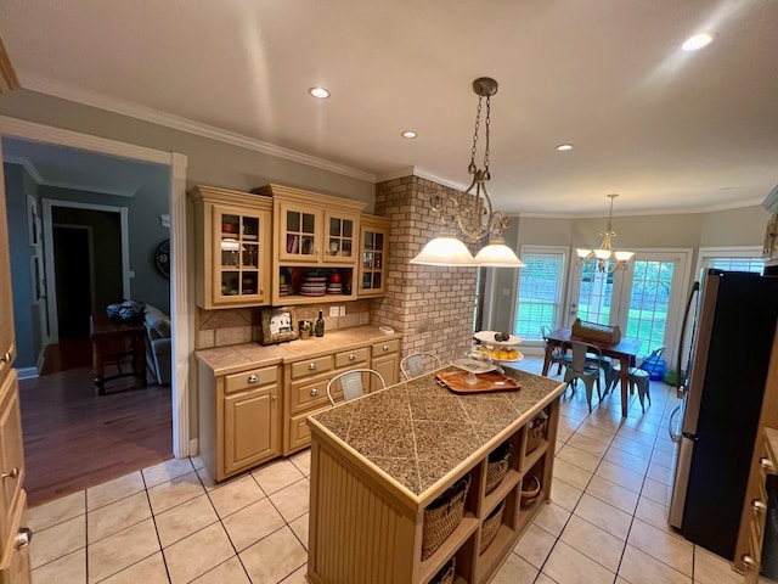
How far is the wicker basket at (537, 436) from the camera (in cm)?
216.0
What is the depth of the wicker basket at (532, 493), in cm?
220.1
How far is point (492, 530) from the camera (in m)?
1.848
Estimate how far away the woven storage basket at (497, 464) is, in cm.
179.7
